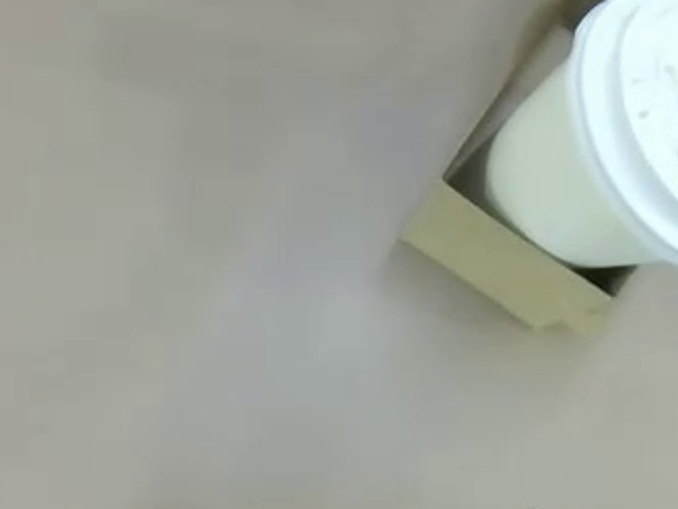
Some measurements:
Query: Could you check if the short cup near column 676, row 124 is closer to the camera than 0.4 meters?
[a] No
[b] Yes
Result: [b]
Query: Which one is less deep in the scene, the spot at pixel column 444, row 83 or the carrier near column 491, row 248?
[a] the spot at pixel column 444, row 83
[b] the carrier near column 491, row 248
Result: [b]
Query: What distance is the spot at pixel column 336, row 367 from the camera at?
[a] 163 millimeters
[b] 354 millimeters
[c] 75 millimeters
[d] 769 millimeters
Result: [b]
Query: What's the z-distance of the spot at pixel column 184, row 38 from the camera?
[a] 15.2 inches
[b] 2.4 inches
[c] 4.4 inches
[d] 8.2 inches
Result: [a]
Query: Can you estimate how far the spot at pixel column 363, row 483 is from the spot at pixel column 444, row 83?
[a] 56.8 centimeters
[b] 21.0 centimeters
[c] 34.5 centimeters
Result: [b]
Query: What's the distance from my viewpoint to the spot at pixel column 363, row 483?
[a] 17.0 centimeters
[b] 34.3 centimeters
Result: [b]
